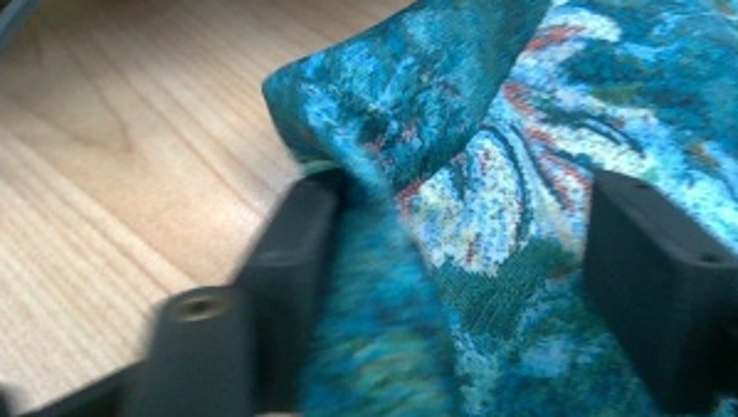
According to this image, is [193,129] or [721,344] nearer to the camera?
[721,344]

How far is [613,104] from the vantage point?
114mm

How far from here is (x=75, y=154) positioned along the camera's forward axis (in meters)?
0.131

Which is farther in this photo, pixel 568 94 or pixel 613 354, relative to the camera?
pixel 568 94

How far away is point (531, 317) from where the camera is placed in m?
0.098

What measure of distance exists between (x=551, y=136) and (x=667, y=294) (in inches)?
2.16

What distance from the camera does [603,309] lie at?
92 mm

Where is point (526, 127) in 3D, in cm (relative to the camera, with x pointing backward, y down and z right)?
(-11.5, -1.8, 3.5)

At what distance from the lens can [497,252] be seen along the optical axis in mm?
102

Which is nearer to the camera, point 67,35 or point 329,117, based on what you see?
point 329,117

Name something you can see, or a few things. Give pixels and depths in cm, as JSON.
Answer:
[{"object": "cloth", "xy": [699, 72], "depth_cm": 11.2}]

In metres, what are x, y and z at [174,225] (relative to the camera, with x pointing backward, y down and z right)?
(-0.120, 0.004, -0.041)

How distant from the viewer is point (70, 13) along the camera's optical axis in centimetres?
15.2

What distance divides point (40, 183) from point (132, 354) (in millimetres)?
48

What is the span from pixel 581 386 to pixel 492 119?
5.6 centimetres

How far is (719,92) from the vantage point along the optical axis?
0.365 ft

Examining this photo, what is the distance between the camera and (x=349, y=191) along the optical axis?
93 mm

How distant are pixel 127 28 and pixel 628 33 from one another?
5.06 inches
